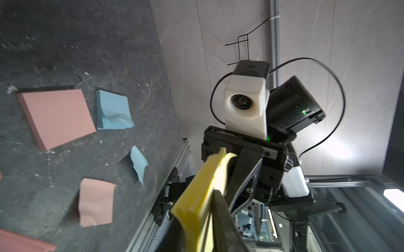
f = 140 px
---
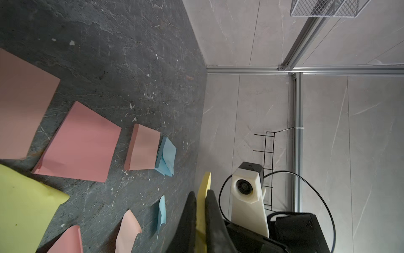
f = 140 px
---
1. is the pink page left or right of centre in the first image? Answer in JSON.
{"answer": "left"}
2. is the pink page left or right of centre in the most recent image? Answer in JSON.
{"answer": "left"}
